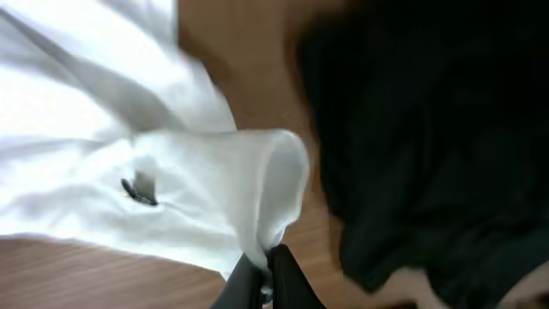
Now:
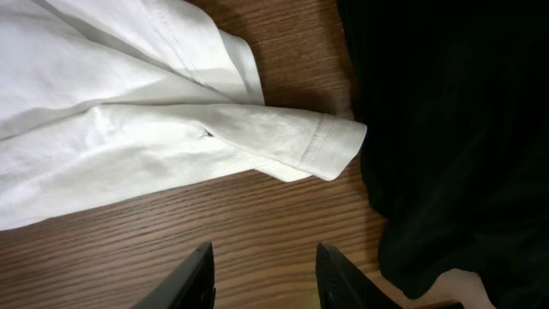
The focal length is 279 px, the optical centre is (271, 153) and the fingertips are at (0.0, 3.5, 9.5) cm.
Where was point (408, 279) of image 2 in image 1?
[365, 274]
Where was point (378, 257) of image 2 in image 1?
[340, 257]
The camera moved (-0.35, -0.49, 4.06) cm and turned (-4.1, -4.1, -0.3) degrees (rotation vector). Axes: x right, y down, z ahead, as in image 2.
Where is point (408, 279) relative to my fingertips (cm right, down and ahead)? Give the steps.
In image 1: (365, 274)
Lens distortion: small
Corrected for the turn = (365, 274) rotated by (4.1, 4.1, 0.3) degrees = (384, 254)
Disparity in y = 254 - 279 = -25 px
Pixels from centre = 254 - 153 = 101 px
Depth = (focal length * move down - pixels from centre * move ahead) / disparity = (279 * (-0.49) - 101 * 4.06) / (-25) = (-136.71 - 410.06) / (-25) = -546.77 / (-25) = 21.9 cm
Right of the camera ≈ 10.9 cm
Down from the camera ≈ 10.0 cm
Offset = (right, down, depth) - fingertips = (10.9, 10.0, 21.9) - (0.0, 3.5, 9.5) = (10.9, 6.5, 12.4) cm
Between the fingers? no
